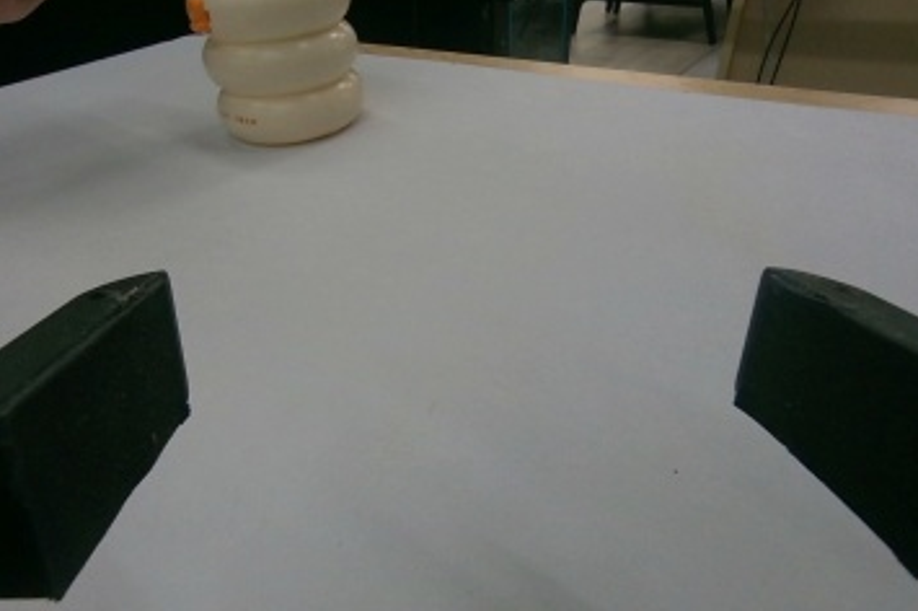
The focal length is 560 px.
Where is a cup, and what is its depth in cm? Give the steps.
Position in the image: (280, 73)
Edges: (205, 67), (355, 67)
Span in pixels = 355 − 205 = 150 px
Actual span ≈ 9.5 cm
Distance = focal length × actual span / span in pixels = 560 × 9.5 / 150 = 35.5 cm
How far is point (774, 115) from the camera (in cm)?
34.9
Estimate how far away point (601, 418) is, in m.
0.17
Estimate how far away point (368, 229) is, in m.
0.28
